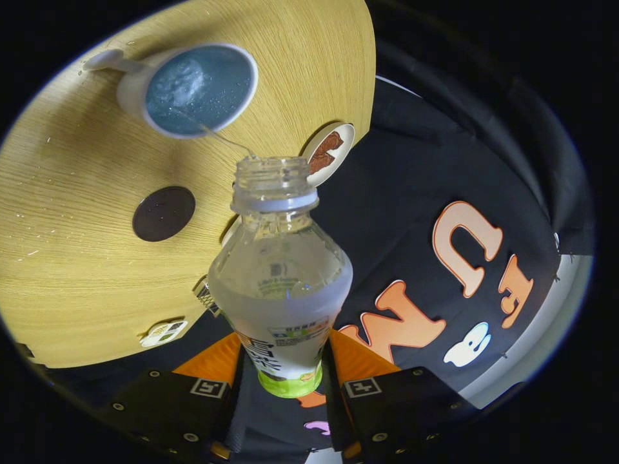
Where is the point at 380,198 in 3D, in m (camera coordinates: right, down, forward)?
(0.231, -0.126, 0.649)

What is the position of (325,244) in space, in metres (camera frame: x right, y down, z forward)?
(0.006, 0.006, 0.083)

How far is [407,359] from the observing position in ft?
1.73

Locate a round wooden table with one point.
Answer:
(82, 212)

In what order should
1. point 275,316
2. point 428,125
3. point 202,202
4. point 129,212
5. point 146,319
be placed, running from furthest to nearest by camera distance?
point 428,125 → point 146,319 → point 202,202 → point 129,212 → point 275,316

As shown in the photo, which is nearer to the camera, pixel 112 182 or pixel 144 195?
pixel 112 182

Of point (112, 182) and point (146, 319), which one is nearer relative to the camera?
point (112, 182)

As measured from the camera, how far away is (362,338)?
21.84 inches

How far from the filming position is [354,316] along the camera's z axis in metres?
0.57

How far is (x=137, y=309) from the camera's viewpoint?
14.86 inches

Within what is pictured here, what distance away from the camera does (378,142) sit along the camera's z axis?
70.4 centimetres

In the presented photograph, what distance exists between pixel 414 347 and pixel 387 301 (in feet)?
0.75

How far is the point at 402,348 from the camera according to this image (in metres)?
0.54

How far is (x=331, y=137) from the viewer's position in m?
0.46

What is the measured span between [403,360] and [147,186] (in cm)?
83.4

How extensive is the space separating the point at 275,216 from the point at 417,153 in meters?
0.82

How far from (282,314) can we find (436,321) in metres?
0.71

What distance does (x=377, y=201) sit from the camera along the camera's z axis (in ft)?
2.12
